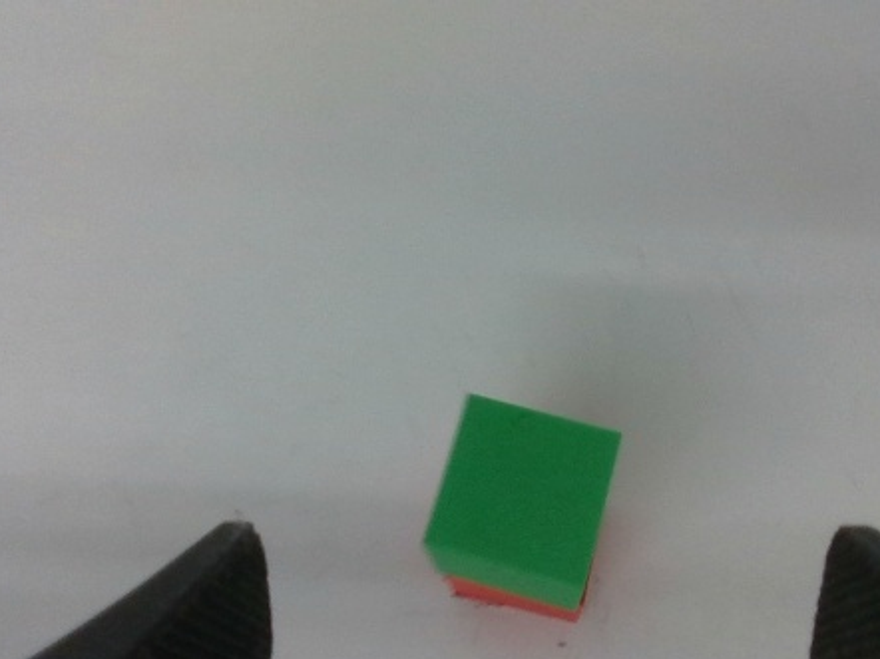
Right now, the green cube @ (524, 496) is 15.9 centimetres from the gripper tips.
